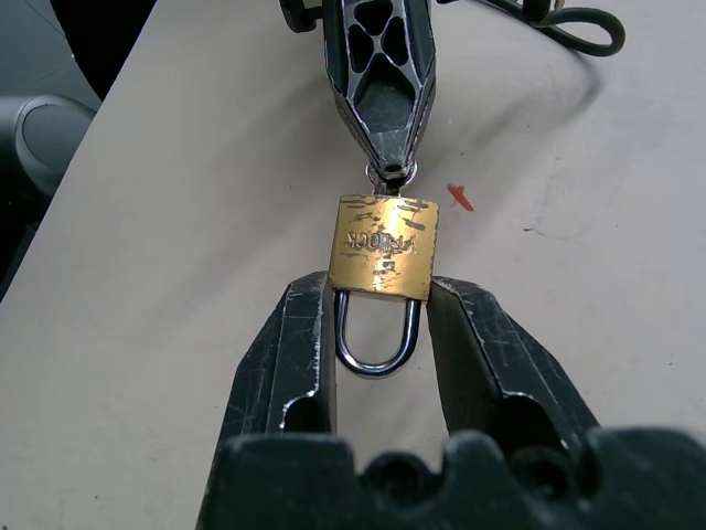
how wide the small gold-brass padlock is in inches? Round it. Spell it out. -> One inch.
